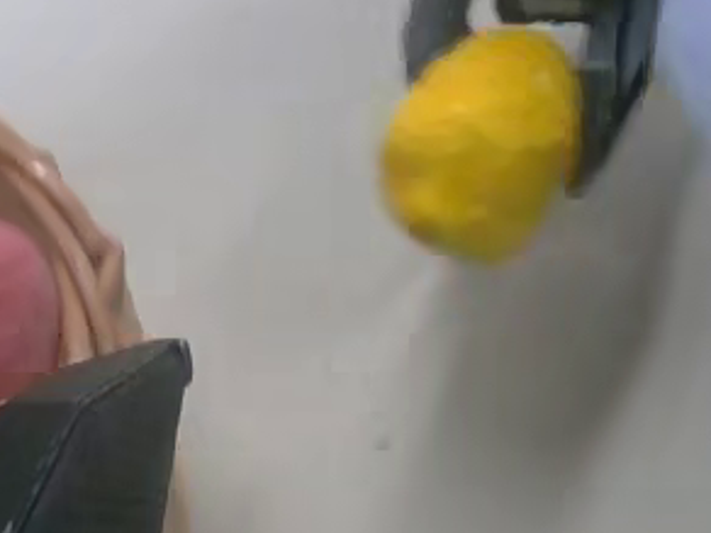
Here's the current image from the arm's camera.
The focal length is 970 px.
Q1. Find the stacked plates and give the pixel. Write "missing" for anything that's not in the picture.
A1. missing

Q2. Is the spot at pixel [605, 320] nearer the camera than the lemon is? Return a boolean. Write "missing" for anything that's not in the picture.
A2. False

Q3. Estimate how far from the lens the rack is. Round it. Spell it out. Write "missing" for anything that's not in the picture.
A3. missing

